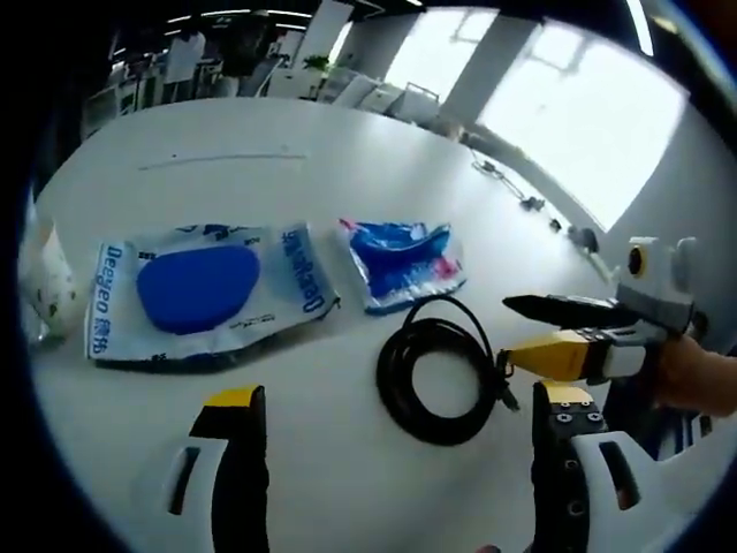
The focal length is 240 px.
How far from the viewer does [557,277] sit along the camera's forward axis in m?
0.453

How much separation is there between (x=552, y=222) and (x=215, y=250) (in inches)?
42.90

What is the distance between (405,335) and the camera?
0.189 m

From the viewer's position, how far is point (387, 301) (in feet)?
0.688

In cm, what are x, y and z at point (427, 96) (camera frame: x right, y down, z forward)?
(32.9, -169.9, 171.9)

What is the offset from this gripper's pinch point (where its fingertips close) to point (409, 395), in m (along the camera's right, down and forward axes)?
(0.015, 0.026, 0.031)

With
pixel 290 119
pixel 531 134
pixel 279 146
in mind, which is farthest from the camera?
pixel 531 134

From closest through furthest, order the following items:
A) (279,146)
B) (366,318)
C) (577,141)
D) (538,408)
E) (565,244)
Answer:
1. (538,408)
2. (366,318)
3. (279,146)
4. (565,244)
5. (577,141)

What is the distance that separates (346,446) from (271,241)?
0.173m

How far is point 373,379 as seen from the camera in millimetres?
164

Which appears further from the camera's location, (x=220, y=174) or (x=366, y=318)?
(x=220, y=174)

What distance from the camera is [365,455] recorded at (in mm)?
126

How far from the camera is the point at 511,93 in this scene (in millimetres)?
1716

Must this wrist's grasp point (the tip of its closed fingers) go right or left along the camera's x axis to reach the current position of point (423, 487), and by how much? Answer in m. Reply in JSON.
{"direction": "right", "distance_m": 0.024}

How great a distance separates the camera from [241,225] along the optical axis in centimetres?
20.5

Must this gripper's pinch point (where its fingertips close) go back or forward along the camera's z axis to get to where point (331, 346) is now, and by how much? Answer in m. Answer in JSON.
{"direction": "forward", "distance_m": 0.044}

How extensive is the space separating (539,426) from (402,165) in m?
0.519

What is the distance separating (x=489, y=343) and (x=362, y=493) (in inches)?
7.33

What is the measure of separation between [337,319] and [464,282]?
0.508 feet

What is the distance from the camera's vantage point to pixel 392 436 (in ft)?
0.461

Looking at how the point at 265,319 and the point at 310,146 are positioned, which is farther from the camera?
the point at 310,146

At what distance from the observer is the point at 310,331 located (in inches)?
6.67

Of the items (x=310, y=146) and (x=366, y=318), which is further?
(x=310, y=146)

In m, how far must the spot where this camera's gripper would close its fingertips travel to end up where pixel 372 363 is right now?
0.050

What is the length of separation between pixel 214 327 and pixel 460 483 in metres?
0.203

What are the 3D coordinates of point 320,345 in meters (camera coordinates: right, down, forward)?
(-0.050, 0.044, 0.166)

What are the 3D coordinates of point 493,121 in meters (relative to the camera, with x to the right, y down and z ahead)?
(1.069, -1.701, 1.986)
